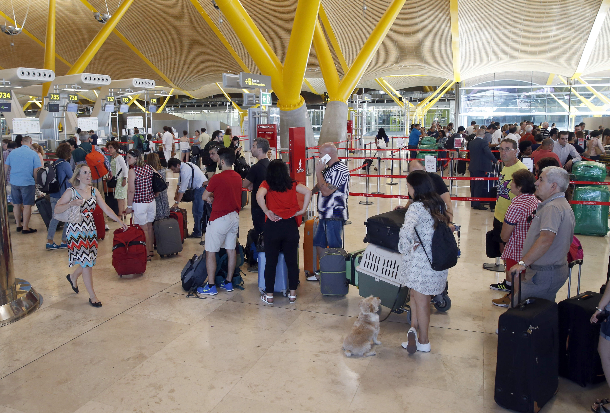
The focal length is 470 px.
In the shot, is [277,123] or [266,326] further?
[277,123]

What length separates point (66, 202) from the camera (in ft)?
16.8

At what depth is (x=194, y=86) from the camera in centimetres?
4357

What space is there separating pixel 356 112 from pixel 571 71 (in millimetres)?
14583

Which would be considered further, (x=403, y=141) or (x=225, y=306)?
(x=403, y=141)

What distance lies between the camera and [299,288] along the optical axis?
5849 millimetres

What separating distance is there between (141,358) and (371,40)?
16631 mm

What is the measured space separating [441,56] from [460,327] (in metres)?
28.3

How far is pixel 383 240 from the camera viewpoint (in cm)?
473

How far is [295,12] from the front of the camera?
48.6 feet

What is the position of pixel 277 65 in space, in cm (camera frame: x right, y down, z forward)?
(-92, -468, 1569)

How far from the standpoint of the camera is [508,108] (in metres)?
36.3

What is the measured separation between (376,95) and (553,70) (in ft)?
105

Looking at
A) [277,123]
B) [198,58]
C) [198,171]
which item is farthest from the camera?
[198,58]

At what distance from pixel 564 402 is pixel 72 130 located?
74.1 feet

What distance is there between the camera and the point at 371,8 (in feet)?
83.3

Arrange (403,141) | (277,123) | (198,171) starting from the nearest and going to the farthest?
1. (198,171)
2. (277,123)
3. (403,141)

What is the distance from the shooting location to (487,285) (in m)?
5.82

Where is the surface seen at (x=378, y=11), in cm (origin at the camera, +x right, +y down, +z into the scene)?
(399, -1063, 2567)

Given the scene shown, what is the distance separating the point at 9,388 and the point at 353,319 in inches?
121

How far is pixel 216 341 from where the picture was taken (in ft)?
14.5

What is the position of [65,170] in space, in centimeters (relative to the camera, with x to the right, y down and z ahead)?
(-417, -62, 826)

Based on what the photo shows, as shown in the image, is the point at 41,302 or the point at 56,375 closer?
the point at 56,375
